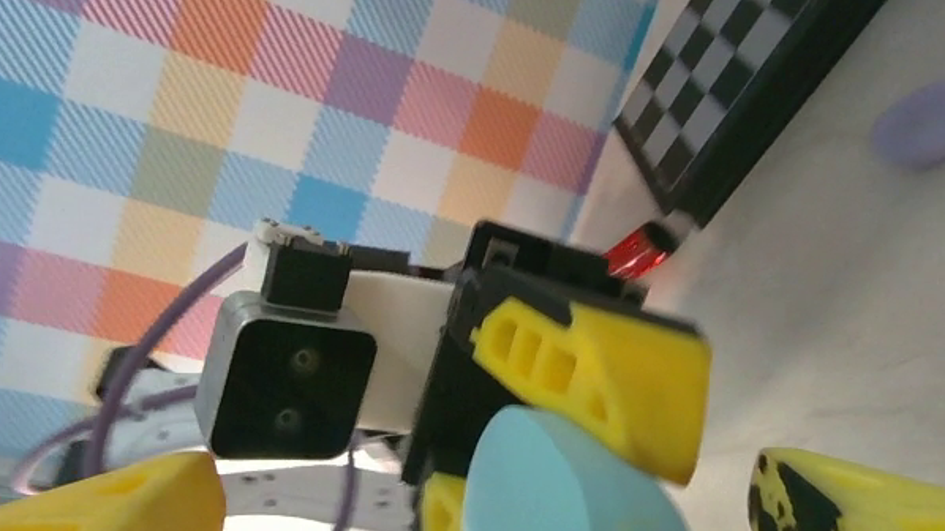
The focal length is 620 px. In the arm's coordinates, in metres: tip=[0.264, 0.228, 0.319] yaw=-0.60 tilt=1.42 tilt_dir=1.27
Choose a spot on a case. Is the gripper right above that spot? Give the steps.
Case: pixel (577, 515)
Going straight down, the gripper lands at: (584, 503)
Error right in the picture: about -0.001 m
Error up in the picture: about -0.002 m
Picture right, in the arm's axes = (cos(yaw), sin(yaw)) = (cos(-0.60), sin(-0.60)) = (0.825, -0.565)
Picture up, in the arm's axes = (-sin(yaw), cos(yaw)) = (0.565, 0.825)
Move = error right * picture right + error up * picture up = -0.001 * (0.825, -0.565) + (-0.002) * (0.565, 0.825) = (-0.002, -0.001) m
Goal = tip + move = (0.264, 0.228) + (-0.002, -0.001) = (0.262, 0.227) m
Length of the move = sqrt((-0.002)^2 + (-0.001)^2) = 0.002 m
Lined up (within 0.02 m)? 0.002 < 0.02, so yes
